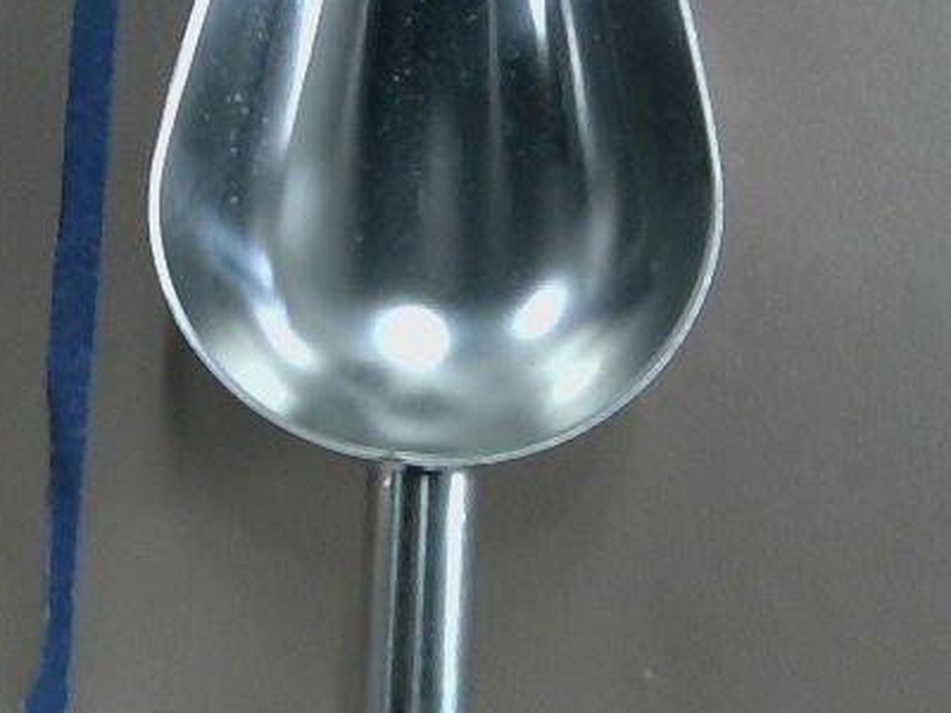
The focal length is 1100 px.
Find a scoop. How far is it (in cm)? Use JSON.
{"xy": [438, 167], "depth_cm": 21.8}
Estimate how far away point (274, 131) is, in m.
0.215
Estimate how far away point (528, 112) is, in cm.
21.9
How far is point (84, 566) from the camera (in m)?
0.230
